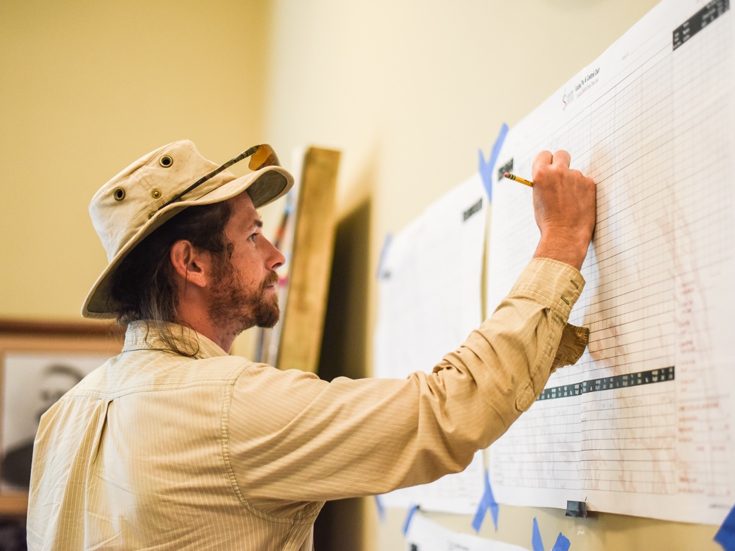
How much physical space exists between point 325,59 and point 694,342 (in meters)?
1.89

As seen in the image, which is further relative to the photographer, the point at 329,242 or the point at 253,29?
the point at 253,29

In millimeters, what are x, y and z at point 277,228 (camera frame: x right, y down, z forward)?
(-284, -147, 2357)

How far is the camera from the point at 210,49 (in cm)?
354

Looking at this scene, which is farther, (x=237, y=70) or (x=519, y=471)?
(x=237, y=70)

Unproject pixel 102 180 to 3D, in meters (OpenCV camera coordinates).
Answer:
(-1.16, -0.42, 3.30)

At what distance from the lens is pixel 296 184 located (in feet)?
6.31

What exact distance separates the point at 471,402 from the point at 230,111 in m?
2.97

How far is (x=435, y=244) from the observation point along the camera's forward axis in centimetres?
138

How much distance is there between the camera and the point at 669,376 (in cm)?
71

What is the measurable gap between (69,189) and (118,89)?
1.68ft

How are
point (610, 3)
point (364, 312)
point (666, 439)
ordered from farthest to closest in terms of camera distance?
1. point (364, 312)
2. point (610, 3)
3. point (666, 439)

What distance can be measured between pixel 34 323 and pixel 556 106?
2.79m

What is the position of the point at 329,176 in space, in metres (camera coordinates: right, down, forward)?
(-0.09, -0.25, 1.87)

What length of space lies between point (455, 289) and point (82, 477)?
646 millimetres

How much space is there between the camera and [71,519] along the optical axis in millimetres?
1039

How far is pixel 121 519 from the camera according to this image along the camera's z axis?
0.95 meters

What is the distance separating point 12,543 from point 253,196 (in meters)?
2.09

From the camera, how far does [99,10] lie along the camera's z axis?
3.44m

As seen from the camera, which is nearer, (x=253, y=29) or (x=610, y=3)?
(x=610, y=3)

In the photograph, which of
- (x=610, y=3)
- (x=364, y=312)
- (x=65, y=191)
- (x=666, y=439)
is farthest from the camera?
(x=65, y=191)

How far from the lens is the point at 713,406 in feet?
2.16

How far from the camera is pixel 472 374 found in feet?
2.59
